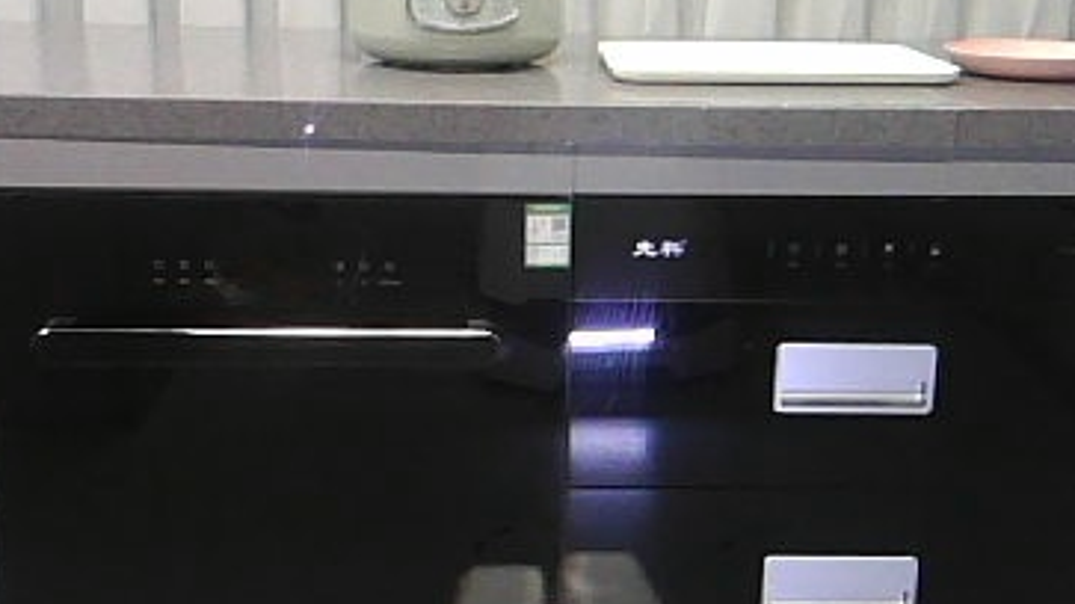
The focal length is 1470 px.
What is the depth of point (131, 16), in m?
2.006
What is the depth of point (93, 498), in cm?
149.1
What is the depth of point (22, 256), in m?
1.420
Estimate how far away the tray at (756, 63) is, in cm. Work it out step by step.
Real size ≈ 38.5 cm
Edges: (602, 63), (955, 63)
Size in the image = 955 - 602 = 353 px
Depth = focal length * real size / size in the image = 1470 * 38.5 / 353 = 160.3 cm
